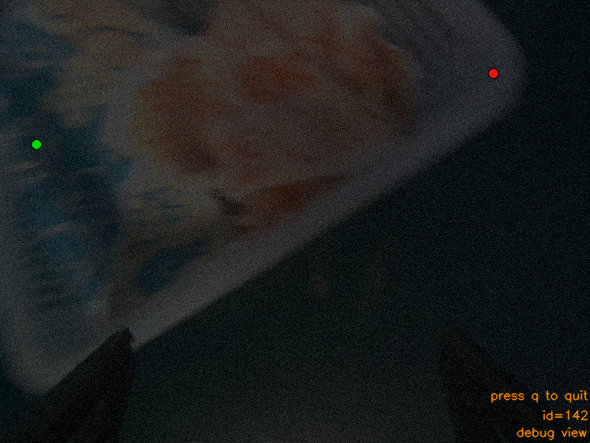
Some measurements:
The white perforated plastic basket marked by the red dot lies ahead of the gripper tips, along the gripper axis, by 117 millimetres.
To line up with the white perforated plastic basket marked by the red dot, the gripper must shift right.
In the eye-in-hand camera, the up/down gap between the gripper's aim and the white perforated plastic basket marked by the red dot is 57 millimetres up.
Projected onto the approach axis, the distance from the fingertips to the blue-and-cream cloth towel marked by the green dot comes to 163 millimetres.
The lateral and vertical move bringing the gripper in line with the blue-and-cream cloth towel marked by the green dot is 183 millimetres left and 1 millimetre up.
